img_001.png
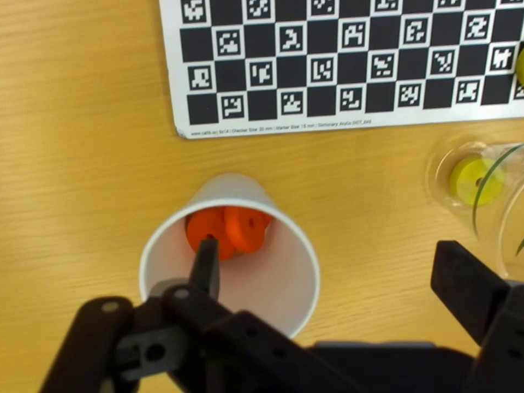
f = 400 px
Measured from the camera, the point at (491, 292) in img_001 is 12.6 cm away.
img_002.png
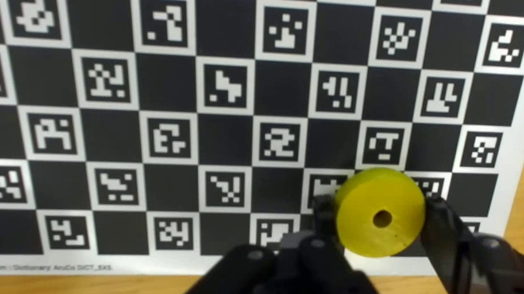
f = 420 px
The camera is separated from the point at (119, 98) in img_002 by 15.3 cm.
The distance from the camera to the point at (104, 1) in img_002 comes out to 14.3 cm.
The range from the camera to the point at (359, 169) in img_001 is 29.7 cm.
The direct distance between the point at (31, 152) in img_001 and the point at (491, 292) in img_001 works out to 28.5 cm.
